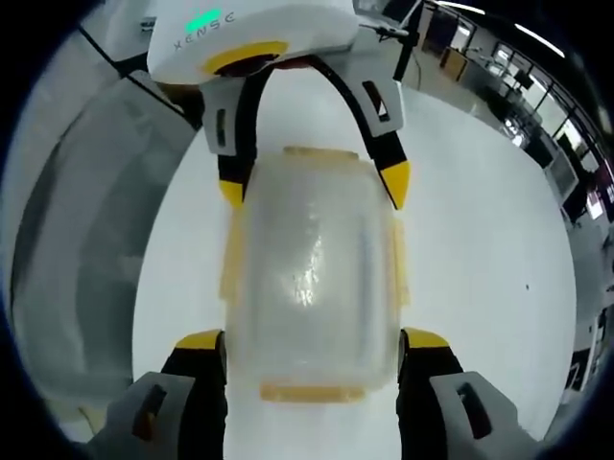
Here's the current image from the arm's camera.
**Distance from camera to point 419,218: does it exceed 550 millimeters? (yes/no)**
no

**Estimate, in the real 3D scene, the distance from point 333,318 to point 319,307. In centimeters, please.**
Close to 1.4 centimeters.

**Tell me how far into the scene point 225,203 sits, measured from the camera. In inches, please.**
The depth is 8.5 inches.

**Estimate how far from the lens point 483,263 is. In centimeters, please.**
It's roughly 20.7 centimeters from the lens.

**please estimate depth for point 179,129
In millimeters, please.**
It's roughly 243 millimeters from the lens.

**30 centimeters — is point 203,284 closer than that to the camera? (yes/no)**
yes

